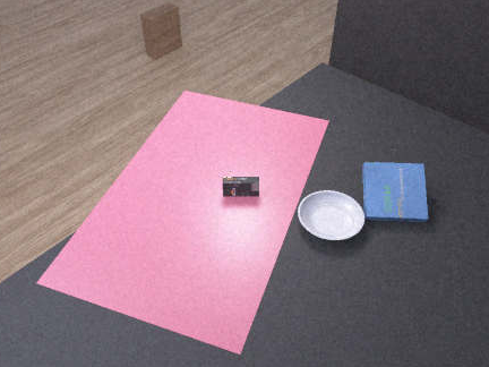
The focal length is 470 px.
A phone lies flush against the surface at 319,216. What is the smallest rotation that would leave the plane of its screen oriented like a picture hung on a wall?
89°
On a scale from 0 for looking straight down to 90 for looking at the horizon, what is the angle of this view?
45°
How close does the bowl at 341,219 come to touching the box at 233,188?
0.08 m
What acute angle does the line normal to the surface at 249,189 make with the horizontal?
1°
